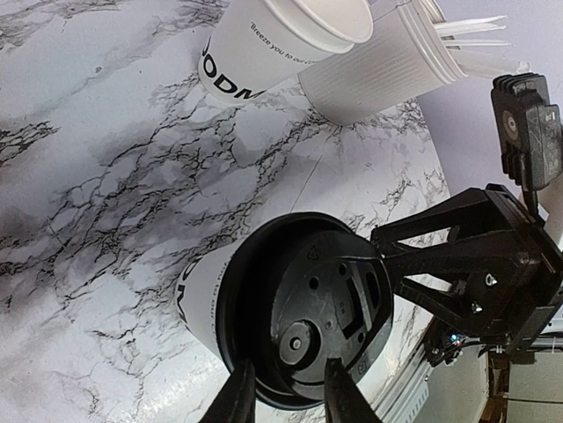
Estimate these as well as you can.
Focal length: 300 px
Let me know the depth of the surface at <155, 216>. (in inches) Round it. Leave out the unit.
7
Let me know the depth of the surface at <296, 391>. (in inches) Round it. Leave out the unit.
4
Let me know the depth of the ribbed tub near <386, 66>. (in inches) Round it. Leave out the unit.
9
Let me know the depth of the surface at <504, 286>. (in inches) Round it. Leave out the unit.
5
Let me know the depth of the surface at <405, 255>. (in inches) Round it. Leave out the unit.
6
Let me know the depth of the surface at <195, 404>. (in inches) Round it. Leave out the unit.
7
